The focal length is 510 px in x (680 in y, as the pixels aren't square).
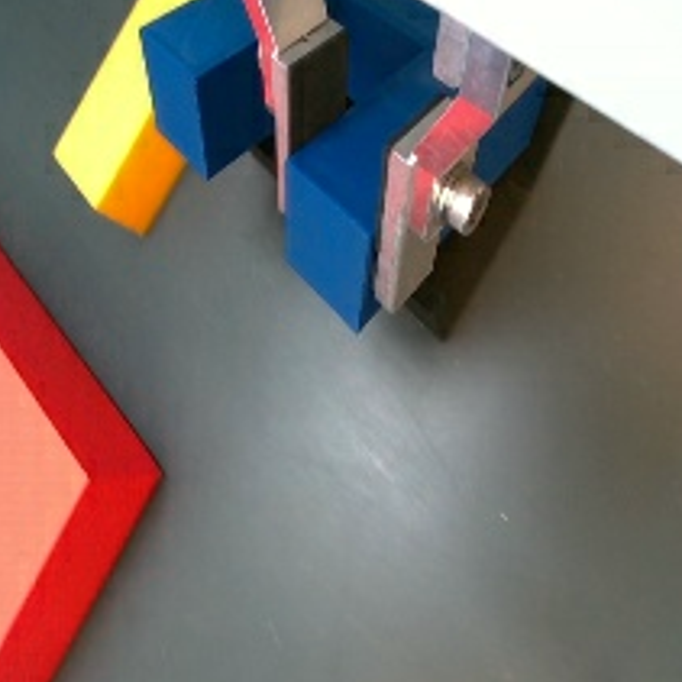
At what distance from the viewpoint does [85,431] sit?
220 millimetres

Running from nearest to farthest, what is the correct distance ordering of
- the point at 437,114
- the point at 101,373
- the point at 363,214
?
the point at 437,114
the point at 363,214
the point at 101,373

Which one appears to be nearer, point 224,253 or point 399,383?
point 399,383

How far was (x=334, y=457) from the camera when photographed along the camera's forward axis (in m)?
0.227

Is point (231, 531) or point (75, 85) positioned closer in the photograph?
point (231, 531)

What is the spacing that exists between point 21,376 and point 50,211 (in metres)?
0.105

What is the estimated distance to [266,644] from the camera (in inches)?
8.88

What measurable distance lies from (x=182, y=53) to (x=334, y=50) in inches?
2.43

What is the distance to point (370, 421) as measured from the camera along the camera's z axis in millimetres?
224

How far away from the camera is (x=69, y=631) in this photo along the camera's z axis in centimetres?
24.2

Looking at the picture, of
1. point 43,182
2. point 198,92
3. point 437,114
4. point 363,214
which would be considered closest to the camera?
point 437,114

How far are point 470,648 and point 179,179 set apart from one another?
8.53 inches

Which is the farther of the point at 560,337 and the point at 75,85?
the point at 75,85

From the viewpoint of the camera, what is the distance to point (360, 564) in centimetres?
21.9

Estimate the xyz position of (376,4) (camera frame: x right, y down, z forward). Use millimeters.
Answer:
(14, -99, 196)

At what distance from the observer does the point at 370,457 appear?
22.3cm

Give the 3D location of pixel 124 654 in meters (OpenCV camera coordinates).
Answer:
(-0.106, 0.115, 0.243)

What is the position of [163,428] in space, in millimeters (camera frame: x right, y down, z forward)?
(-89, 33, 251)

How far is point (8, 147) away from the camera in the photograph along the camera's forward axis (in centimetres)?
30.1

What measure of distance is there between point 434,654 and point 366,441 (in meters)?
0.070

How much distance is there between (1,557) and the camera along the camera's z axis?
204mm

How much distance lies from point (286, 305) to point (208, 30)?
9.7 centimetres

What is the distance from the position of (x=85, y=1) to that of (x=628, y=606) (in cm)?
36.3
